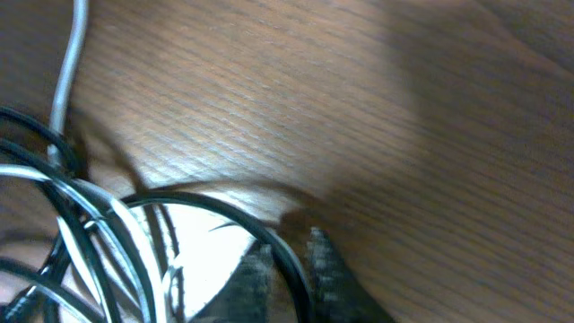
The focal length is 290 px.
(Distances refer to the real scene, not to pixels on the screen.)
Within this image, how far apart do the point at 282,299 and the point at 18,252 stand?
4.17 inches

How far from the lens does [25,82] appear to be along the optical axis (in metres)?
0.116

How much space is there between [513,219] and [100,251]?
0.502 feet

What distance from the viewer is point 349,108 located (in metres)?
0.106

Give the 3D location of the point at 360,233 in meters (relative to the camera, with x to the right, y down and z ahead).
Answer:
(0.027, 0.026, 0.104)

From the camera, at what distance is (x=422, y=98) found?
104 millimetres

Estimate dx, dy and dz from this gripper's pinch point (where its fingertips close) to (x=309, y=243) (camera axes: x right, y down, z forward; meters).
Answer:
(0.009, -0.005, 0.010)

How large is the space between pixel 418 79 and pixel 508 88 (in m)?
0.031

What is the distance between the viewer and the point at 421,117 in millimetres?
104

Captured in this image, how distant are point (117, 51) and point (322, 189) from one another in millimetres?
96

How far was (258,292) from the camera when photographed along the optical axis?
0.065 m

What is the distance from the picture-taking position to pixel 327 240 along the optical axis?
96 millimetres

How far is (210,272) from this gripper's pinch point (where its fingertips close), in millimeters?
31

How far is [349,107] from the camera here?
0.347 feet

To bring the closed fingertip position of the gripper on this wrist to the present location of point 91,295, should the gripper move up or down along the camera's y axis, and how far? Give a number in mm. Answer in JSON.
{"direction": "down", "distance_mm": 17}

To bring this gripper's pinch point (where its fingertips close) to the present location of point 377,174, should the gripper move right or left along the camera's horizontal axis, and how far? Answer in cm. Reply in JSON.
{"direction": "right", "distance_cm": 3.3}

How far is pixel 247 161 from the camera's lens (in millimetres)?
108

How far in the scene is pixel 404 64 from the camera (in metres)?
0.105

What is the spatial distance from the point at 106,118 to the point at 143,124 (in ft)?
0.051

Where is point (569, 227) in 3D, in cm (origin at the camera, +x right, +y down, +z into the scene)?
(9.7, 2.3, 9.8)

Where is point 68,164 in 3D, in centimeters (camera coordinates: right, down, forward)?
(-8.4, 0.2, 11.2)

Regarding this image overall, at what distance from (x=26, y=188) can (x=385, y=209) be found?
139mm
